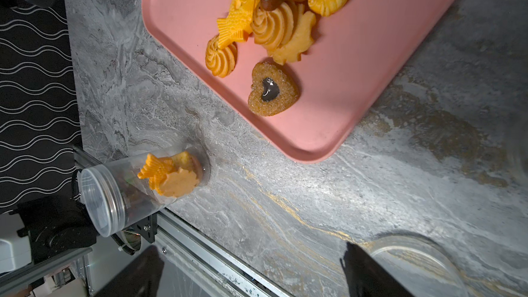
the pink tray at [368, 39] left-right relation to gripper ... right
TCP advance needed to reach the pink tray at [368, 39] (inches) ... 4.1
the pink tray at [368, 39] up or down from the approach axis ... up
